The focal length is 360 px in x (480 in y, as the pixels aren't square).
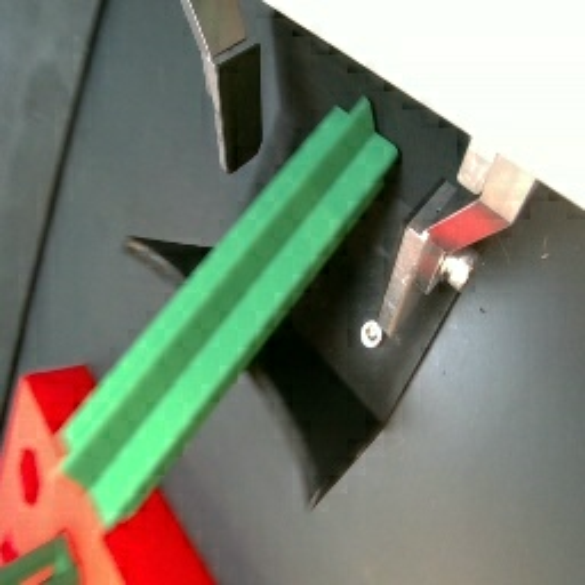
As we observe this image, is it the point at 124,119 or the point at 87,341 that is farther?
the point at 87,341

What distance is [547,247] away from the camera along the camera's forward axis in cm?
14.3

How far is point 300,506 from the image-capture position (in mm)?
204

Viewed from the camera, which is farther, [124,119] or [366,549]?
[124,119]

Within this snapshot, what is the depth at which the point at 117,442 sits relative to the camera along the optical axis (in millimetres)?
119

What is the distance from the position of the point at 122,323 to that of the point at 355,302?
0.203 m

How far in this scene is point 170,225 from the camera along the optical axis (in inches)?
10.26

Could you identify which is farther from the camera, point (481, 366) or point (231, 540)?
point (231, 540)

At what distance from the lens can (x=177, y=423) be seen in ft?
0.399

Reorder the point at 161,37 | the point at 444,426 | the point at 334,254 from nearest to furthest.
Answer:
the point at 444,426
the point at 334,254
the point at 161,37

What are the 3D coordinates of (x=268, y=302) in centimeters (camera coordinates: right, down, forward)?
(-0.6, 0.2, 13.3)

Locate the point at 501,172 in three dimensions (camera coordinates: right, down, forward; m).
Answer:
(0.054, -0.023, 0.089)

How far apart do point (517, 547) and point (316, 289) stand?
0.122m

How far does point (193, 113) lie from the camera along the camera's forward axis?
9.76 inches

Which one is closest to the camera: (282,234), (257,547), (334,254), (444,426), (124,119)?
(282,234)

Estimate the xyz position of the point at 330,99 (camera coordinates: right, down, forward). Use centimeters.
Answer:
(2.1, -6.9, 16.8)

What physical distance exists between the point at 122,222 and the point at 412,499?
25.7 cm

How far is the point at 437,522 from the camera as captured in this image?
0.541 feet

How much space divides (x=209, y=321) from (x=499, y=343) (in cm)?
12.1

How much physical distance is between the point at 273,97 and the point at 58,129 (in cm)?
22.7

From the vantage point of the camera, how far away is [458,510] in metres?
0.160

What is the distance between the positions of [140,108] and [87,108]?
7.6 centimetres

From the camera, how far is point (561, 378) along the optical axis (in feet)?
0.461
